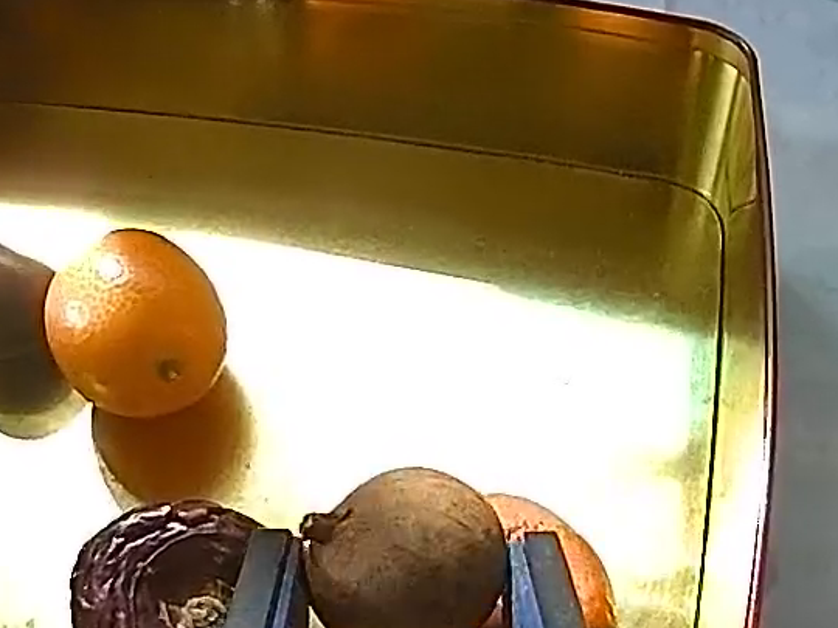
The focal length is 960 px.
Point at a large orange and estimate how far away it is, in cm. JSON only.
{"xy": [135, 317], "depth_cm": 17.0}
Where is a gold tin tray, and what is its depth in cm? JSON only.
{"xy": [480, 225], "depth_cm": 22.5}
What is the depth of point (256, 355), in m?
0.20
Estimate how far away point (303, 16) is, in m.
0.22
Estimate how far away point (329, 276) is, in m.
0.22
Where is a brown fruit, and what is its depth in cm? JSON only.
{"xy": [410, 562], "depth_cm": 10.7}
